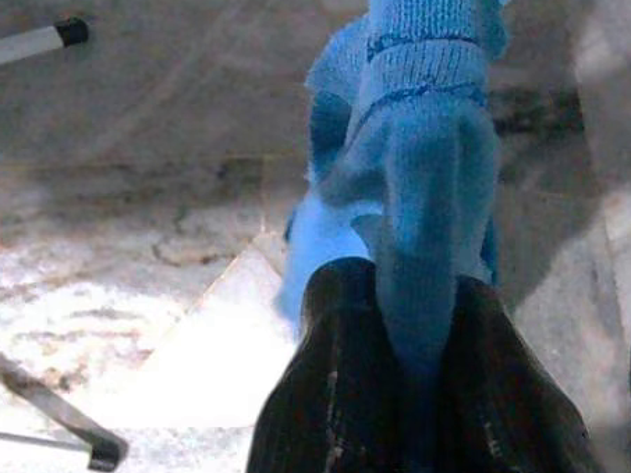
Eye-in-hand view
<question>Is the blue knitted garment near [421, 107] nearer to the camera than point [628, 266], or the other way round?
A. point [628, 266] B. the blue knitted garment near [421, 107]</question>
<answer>B</answer>
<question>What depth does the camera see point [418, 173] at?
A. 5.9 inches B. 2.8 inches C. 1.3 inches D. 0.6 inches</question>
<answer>B</answer>
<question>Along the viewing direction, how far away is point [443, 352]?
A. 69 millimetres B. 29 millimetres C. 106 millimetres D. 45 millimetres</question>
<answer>A</answer>
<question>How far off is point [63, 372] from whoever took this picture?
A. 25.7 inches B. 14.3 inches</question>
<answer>A</answer>
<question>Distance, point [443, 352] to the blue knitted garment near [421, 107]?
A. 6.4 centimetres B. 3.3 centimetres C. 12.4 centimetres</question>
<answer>B</answer>
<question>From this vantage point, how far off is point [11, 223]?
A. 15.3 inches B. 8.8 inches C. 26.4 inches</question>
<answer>C</answer>
